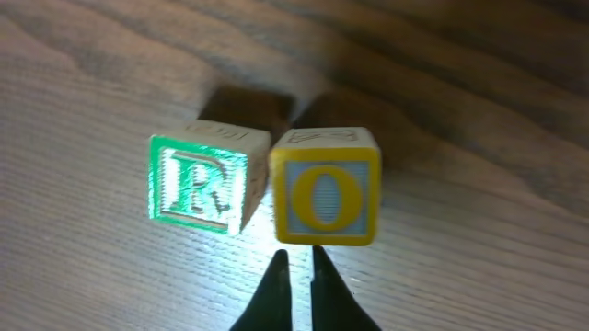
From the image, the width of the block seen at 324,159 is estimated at 2.9 cm.
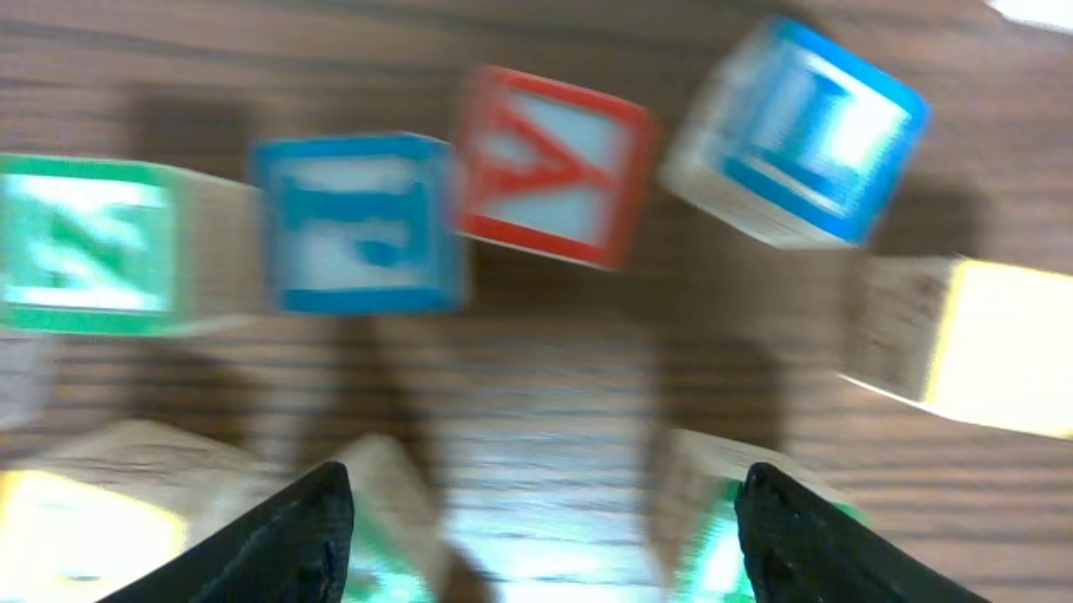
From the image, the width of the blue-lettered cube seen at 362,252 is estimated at 3.2 cm.
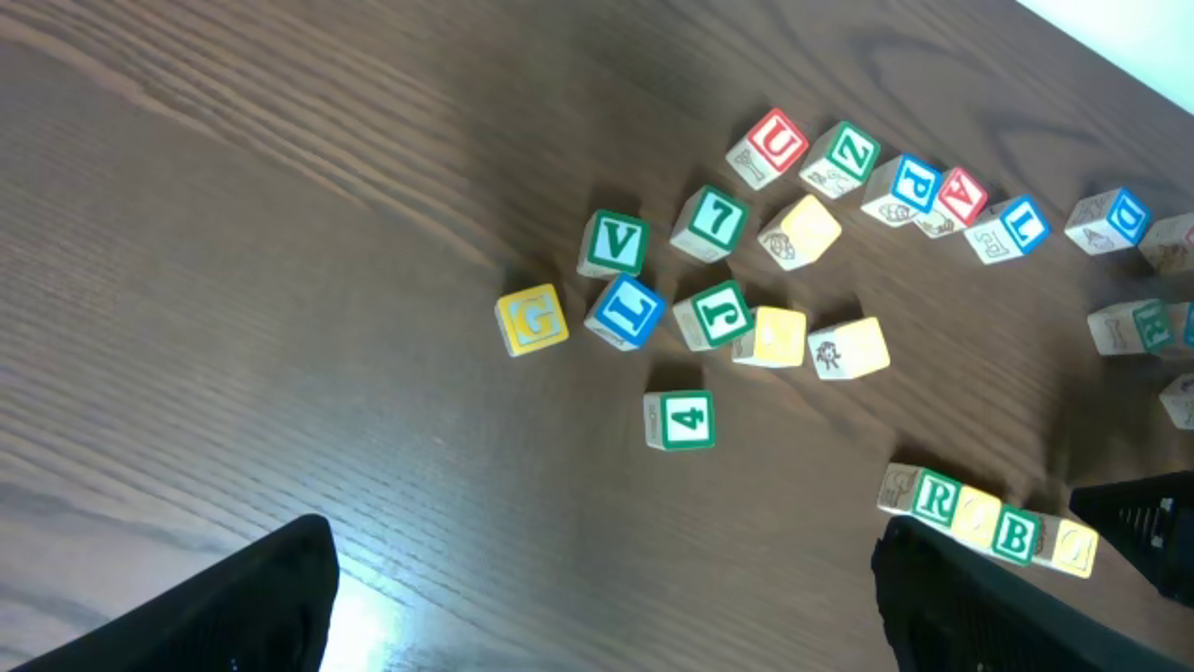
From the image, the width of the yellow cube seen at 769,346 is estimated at 3.4 cm.
